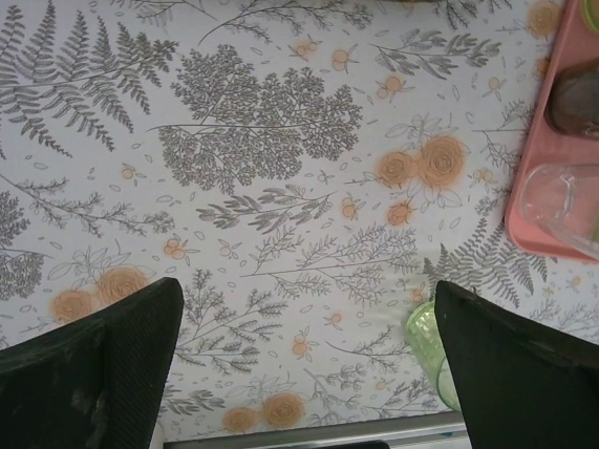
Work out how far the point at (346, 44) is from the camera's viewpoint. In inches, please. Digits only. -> 12.4
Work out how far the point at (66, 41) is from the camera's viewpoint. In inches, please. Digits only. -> 11.1
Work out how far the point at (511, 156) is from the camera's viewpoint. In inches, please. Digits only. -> 14.3
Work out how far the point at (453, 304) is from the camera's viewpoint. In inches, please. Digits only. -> 5.0
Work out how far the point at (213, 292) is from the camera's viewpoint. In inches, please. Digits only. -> 13.5
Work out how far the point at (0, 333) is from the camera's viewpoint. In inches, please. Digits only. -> 12.6
